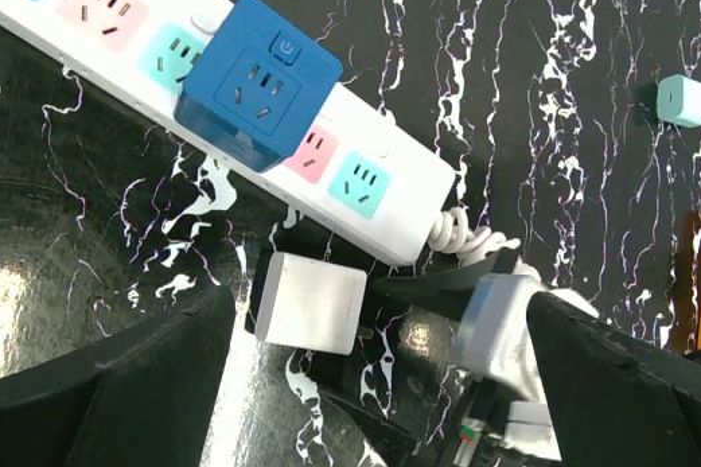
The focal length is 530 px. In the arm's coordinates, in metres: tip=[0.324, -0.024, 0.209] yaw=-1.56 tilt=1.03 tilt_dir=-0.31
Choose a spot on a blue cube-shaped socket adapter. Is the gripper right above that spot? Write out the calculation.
Blue cube-shaped socket adapter: pixel (259, 84)
Going straight down, the gripper lands at: (234, 288)
Gap right in the picture ≈ -0.011 m (measured parallel to the ground, though from here the point appears right of the landing spot)
Gap up in the picture ≈ 0.098 m
Picture right, in the arm's axes = (cos(yaw), sin(yaw)) = (cos(-1.56), sin(-1.56)) = (0.011, -1.000)
Picture up, in the arm's axes = (-sin(yaw), cos(yaw)) = (1.000, 0.011)
Move = gap right × picture right + gap up × picture up = -0.011 × (0.011, -1.000) + 0.098 × (1.000, 0.011) = (0.098, 0.012) m
Goal = tip + move = (0.324, -0.024) + (0.098, 0.012) = (0.422, -0.012) m
Distance to move = √(0.098² + 0.012²) = 0.099 m
Lined up (within 0.02 m)? 0.099 ≥ 0.02, so no
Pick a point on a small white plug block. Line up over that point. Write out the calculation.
Small white plug block: pixel (310, 308)
Going straight down, the gripper lands at: (234, 288)
Gap right in the picture ≈ 0.038 m
Gap up in the picture ≈ -0.011 m
Picture right, in the arm's axes = (cos(yaw), sin(yaw)) = (cos(-1.56), sin(-1.56)) = (0.011, -1.000)
Picture up, in the arm's axes = (-sin(yaw), cos(yaw)) = (1.000, 0.011)
Move = gap right × picture right + gap up × picture up = 0.038 × (0.011, -1.000) + (-0.011) × (1.000, 0.011) = (-0.011, -0.038) m
Goal = tip + move = (0.324, -0.024) + (-0.011, -0.038) = (0.313, -0.062) m
Distance to move = √((-0.011)² + (-0.038)²) = 0.040 m
Lined up to begin with (within 0.02 m)? 0.040 ≥ 0.02, so no
